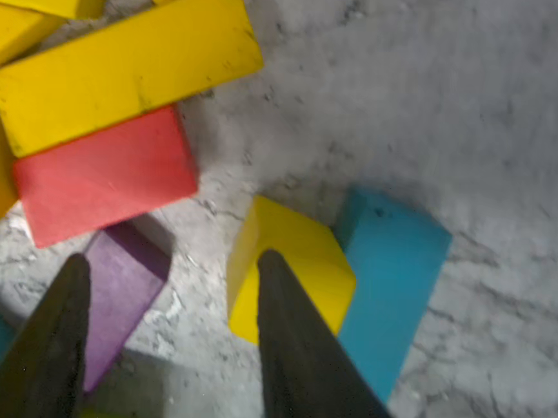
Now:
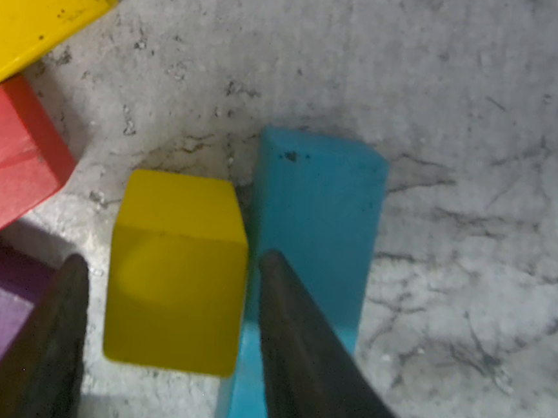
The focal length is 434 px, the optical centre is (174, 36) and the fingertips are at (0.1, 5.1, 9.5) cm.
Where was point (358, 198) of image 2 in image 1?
[423, 258]
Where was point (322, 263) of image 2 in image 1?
[382, 303]
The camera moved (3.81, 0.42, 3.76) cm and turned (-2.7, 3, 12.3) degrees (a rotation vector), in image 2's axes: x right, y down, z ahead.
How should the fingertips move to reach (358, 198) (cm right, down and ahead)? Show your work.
Match in image 1: (423, 258)
Lens distortion: small
With the camera's turn undone = (423, 258) rotated by (2.7, -3, -12.3) degrees = (426, 174)
Shift in x = 426 − 358 = 68 px
Pixels from centre = 426 − 174 = 252 px
Depth = (focal length × move right − pixels from centre × move ahead) / shift = (434 × 3.81 − 252 × 3.76) / 68 = (1653.54 − 947.52) / 68 = 706.02 / 68 = 10.4 cm
Right of the camera ≈ 4.4 cm
Down from the camera ≈ 3.6 cm
Offset = (right, down, depth) − fingertips = (4.4, 3.6, 10.4) − (0.1, 5.1, 9.5) = (4.3, -1.5, 0.9) cm
If I closed now, would that point be between the fingertips? maybe
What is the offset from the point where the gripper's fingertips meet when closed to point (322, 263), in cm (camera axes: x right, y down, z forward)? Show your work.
Match in image 1: (382, 303)
Lens distortion: small
With the camera's turn undone = (382, 303) rotated by (2.7, -3, -12.3) degrees = (397, 224)
Shift in x = 397 − 322 = 75 px
Pixels from centre = 397 − 174 = 223 px
Depth = (focal length × move right − pixels from centre × move ahead) / shift = (434 × 3.81 − 223 × 3.76) / 75 = (1653.54 − 838.48) / 75 = 815.06 / 75 = 10.9 cm
Right of the camera ≈ 3.7 cm
Down from the camera ≈ 5.3 cm
Offset = (right, down, depth) − fingertips = (3.7, 5.3, 10.9) − (0.1, 5.1, 9.5) = (3.6, 0.2, 1.4) cm
If I closed now, would that point be between the fingertips? maybe
